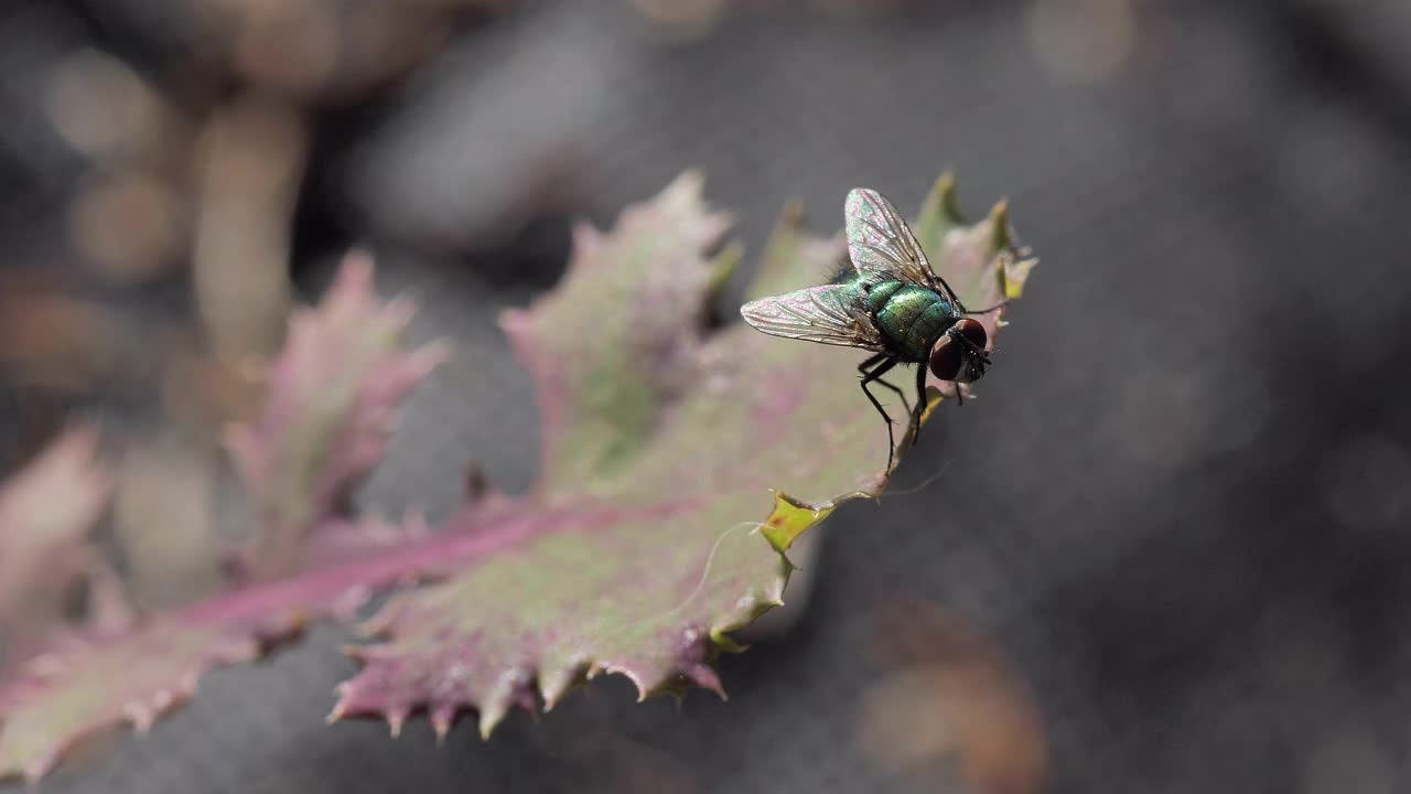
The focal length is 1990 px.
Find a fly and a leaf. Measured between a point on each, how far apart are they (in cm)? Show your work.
Fly: at (883, 310), depth ≈ 8.5 cm
Leaf: at (654, 473), depth ≈ 9.0 cm
Gap across the image ≈ 1.2 cm
Depth gap = 9.0 − 8.5 = 0.5 cm
Total distance = √(gap across the image² + depth gap²) = √(1.2² + 0.5²) = 1.3 cm
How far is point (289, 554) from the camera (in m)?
0.104
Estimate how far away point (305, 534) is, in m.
0.104
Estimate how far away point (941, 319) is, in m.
0.085
